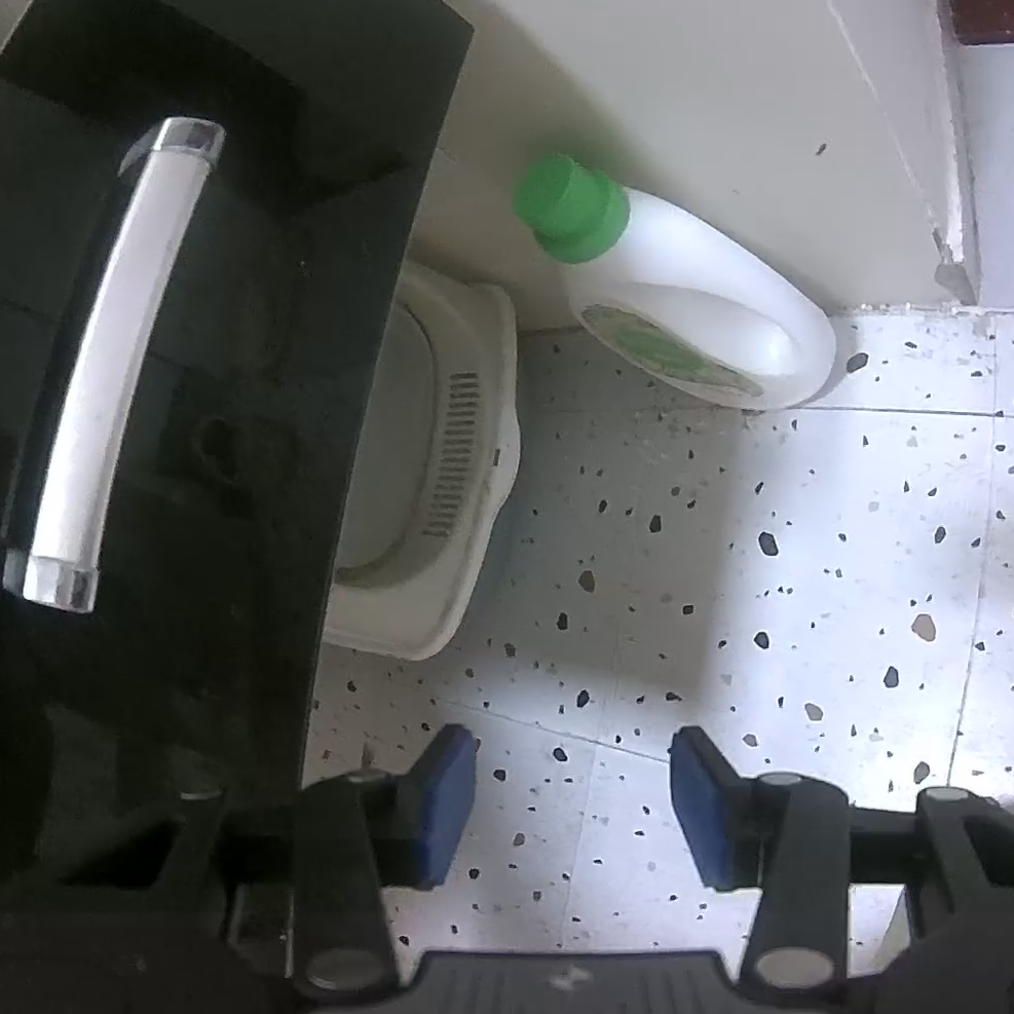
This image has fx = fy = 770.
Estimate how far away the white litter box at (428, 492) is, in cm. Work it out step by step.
Physical size ≈ 31.7 cm
Opposite edges: (391, 654), (478, 284)
Apparent size = √((478 − 391)² + (654 − 284)²) = 380 px
Depth = focal length × physical size ÷ apparent size = 770 × 31.7 ÷ 380 = 64.2 cm
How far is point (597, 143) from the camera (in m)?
0.42
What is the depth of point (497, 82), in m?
0.37
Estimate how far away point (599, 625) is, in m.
0.66
